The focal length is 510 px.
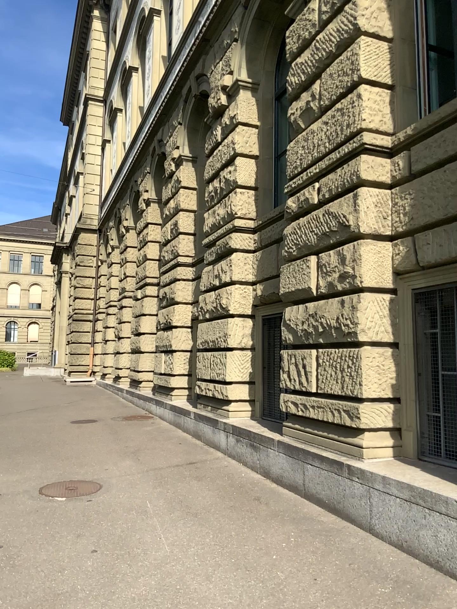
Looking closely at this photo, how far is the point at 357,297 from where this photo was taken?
15.9 ft

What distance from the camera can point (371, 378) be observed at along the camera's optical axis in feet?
15.5

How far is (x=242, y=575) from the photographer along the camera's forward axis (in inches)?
135

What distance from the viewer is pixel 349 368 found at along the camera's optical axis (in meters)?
4.81

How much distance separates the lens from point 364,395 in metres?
4.73

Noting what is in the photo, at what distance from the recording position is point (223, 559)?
3670 millimetres

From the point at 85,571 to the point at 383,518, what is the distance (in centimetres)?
224

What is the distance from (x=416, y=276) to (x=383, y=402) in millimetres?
1189

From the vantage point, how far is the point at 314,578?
3.49 metres

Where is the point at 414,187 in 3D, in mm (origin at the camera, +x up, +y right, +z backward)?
(982, 1665, -4543)

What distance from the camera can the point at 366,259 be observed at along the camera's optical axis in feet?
16.0

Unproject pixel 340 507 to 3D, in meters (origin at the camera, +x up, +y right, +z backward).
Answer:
(-1.81, 0.98, -4.41)

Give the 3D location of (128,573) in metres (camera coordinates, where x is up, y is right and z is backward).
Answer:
(-1.86, -0.67, -3.43)

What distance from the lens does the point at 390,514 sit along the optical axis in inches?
154
